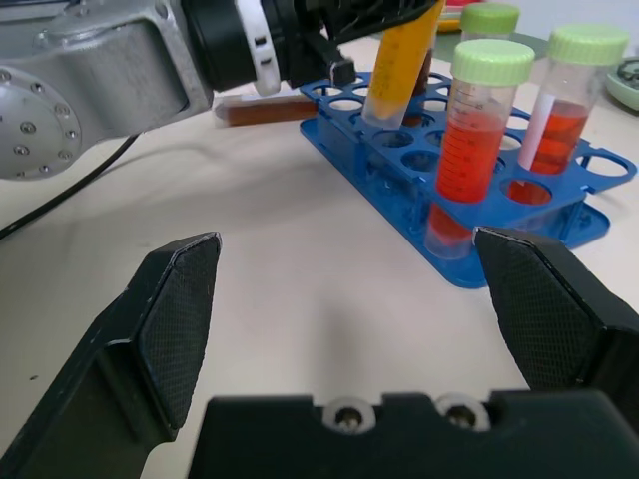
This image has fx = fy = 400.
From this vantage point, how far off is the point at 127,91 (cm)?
17.5 centimetres
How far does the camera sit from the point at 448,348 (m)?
0.184 metres
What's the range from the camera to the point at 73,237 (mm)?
252 millimetres
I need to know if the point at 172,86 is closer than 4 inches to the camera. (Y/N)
N
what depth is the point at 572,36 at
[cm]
19.0 centimetres
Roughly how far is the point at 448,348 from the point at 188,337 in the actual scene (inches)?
5.6 inches
